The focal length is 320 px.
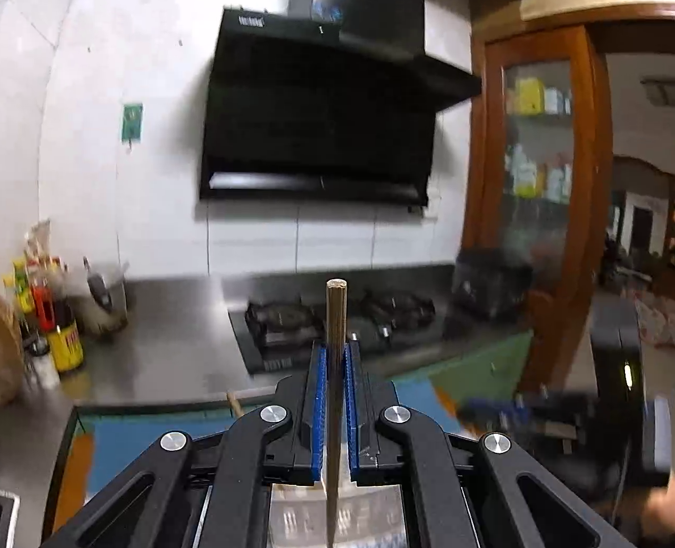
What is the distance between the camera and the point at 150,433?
0.449 metres

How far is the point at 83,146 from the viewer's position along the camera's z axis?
2.522ft

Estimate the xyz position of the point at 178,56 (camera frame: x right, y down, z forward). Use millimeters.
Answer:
(-541, -737, 819)

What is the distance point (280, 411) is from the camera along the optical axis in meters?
0.081

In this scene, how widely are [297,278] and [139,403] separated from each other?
2.461 ft

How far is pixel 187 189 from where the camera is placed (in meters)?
0.978

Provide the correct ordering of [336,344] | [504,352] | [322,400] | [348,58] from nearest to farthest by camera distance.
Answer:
1. [322,400]
2. [336,344]
3. [348,58]
4. [504,352]

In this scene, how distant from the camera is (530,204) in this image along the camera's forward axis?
1237 millimetres

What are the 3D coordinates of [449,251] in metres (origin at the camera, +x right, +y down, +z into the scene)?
(0.553, -0.112, 1.534)

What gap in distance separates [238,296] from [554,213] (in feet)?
4.295

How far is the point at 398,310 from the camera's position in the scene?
1113 mm

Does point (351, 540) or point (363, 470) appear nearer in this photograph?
point (363, 470)

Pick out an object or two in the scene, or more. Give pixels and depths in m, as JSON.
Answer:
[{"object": "cream utensil holder", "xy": [304, 517], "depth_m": 0.276}]

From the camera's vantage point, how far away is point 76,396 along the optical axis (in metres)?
0.513

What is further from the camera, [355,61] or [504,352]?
[504,352]

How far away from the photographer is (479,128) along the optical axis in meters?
1.358

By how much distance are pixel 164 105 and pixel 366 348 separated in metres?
1.015

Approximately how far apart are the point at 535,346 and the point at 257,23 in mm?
1522
